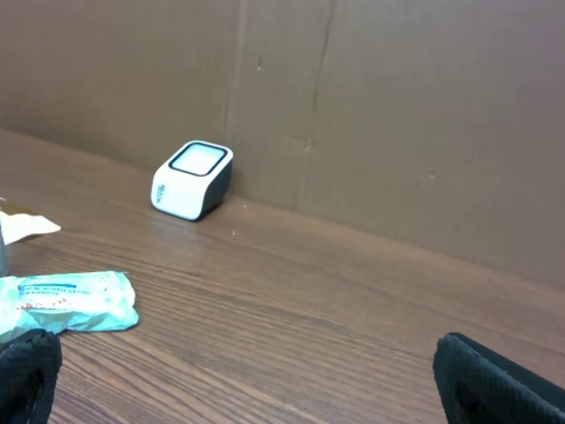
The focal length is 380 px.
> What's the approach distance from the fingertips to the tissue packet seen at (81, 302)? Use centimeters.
20.6 centimetres from the fingertips.
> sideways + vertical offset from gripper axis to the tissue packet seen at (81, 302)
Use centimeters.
Move 15.8 centimetres to the left and 14.8 centimetres down.
